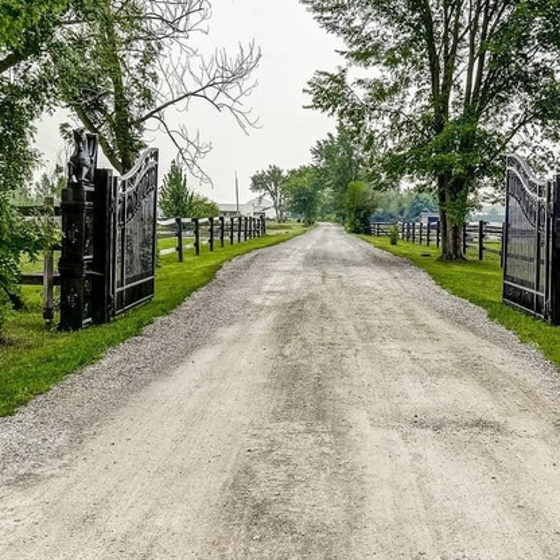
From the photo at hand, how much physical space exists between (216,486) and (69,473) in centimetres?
90

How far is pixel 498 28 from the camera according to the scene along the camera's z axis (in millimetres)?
17238

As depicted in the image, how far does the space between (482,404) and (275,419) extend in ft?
5.42

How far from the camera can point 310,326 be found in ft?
26.3

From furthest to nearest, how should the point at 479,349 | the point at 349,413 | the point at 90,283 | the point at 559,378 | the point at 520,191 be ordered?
the point at 520,191, the point at 90,283, the point at 479,349, the point at 559,378, the point at 349,413

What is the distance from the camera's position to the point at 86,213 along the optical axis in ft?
26.8

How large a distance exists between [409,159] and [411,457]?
51.2 feet

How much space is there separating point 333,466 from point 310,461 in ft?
0.50

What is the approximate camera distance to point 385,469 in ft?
12.3

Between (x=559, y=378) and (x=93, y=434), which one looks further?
(x=559, y=378)

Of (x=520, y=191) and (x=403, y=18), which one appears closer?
(x=520, y=191)

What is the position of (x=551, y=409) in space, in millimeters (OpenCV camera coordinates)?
(2099, 998, 4864)

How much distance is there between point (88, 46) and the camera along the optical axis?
25.0 ft

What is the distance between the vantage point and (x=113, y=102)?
11.0 metres

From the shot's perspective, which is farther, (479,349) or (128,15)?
(128,15)

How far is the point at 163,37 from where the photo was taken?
9999 millimetres

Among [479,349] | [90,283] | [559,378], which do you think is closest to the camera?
[559,378]

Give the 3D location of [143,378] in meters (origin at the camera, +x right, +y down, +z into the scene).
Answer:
(-1.23, 0.89, 5.84)

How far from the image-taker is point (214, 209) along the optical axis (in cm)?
5973

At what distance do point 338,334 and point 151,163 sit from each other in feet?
15.7

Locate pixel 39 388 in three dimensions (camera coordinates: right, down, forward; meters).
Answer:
(-2.03, 0.90, 5.49)

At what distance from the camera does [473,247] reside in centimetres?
2605

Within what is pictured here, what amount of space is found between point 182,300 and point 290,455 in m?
6.65
